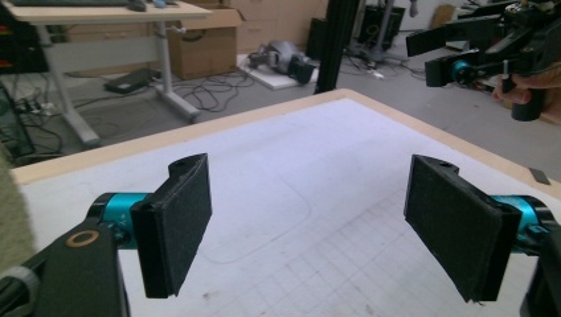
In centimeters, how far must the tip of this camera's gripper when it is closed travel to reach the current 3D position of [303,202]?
25.7

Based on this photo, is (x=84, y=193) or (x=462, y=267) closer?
(x=462, y=267)

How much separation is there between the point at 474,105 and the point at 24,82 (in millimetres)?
3648

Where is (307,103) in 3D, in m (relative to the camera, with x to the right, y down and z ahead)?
(0.061, -0.125, 0.654)

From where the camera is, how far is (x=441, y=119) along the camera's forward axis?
2.28 m

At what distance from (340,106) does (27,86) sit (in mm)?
2351

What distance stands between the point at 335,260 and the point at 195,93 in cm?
209.0

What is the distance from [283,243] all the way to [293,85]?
2280 millimetres

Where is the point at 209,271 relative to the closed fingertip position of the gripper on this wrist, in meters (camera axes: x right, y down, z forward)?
(-0.077, 0.100, 0.159)

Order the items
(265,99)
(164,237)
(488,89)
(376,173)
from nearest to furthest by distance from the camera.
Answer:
(164,237) → (376,173) → (265,99) → (488,89)

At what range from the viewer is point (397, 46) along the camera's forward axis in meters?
4.19

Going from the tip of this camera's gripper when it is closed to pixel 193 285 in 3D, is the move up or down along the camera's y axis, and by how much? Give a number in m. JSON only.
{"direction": "down", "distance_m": 0.108}

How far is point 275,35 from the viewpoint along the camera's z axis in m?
3.09

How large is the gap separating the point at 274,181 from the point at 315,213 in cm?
7.5

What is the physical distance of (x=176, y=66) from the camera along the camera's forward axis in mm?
2333

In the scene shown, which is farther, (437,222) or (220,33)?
(220,33)

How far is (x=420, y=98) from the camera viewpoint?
2622 millimetres

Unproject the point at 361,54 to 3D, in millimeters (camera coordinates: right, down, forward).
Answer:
(987, -1267, 3490)

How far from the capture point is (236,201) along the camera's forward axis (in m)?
0.35

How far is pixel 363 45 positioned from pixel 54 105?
11.157 feet

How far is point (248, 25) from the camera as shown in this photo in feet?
9.30

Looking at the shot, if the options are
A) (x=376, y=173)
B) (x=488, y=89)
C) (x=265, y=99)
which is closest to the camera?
(x=376, y=173)

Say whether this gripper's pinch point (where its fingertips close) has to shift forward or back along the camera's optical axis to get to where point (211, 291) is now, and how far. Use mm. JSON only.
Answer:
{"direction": "forward", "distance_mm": 143}

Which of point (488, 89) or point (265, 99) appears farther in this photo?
point (488, 89)

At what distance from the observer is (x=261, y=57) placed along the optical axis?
2.59 metres

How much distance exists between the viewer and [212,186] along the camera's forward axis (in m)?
0.37

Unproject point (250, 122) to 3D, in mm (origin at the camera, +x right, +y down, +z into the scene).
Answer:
(-55, -67, 531)
